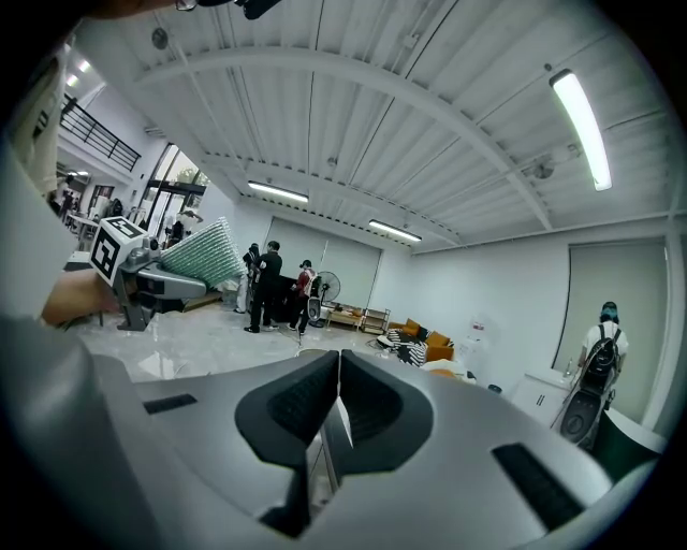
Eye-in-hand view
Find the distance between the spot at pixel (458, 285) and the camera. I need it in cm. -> 309.0 centimetres.
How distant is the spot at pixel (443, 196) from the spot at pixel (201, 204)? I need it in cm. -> 612.0 centimetres.
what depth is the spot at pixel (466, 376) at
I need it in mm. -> 1831 millimetres.
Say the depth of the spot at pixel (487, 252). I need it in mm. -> 2561 millimetres.
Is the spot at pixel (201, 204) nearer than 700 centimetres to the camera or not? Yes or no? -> Yes.
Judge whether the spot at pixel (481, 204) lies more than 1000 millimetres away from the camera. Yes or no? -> Yes.
